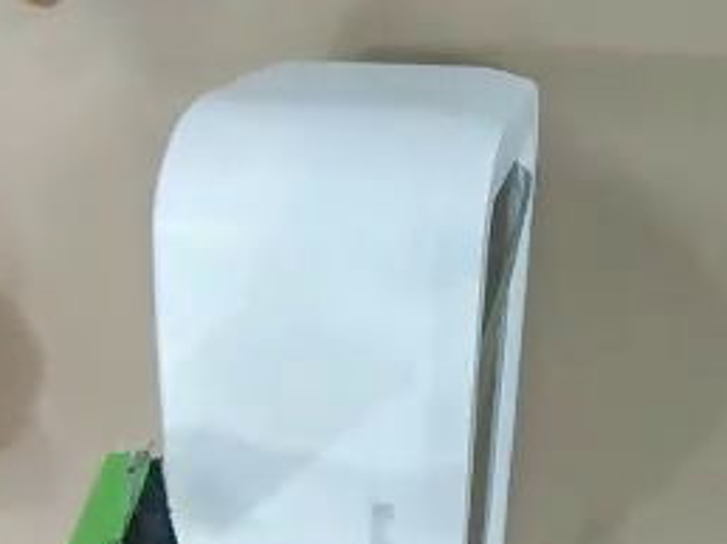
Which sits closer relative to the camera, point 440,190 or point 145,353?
point 440,190

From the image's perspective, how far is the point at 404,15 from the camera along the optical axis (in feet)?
0.630

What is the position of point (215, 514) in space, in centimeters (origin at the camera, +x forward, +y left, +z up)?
(15.5, 2.3, -3.8)

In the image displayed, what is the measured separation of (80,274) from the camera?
0.758 ft

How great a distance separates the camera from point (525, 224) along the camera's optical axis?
7.33 inches

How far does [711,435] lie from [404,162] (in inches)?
4.35

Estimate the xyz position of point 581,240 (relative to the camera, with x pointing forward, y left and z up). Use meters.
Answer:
(0.199, -0.043, 0.006)

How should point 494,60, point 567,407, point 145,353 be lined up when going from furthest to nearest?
point 145,353 → point 567,407 → point 494,60

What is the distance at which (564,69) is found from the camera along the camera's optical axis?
18.8 centimetres

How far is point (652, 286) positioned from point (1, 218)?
14.8 cm

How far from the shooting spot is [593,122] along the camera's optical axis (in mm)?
191

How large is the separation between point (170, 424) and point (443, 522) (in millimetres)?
43

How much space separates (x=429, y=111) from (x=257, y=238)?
0.030 m

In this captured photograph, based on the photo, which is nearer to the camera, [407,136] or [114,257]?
[407,136]

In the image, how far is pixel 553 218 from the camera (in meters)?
0.198

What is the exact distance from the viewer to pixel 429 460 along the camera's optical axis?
141 mm

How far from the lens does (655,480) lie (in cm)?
21.2

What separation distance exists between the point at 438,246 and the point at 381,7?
0.077 metres

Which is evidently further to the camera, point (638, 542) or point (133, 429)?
point (133, 429)

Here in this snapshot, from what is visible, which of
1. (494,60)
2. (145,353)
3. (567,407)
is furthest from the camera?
(145,353)

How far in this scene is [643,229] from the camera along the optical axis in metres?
0.195

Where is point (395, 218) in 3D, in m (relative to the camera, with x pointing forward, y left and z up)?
(0.133, -0.004, 0.007)

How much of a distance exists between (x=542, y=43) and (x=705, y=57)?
0.031 metres
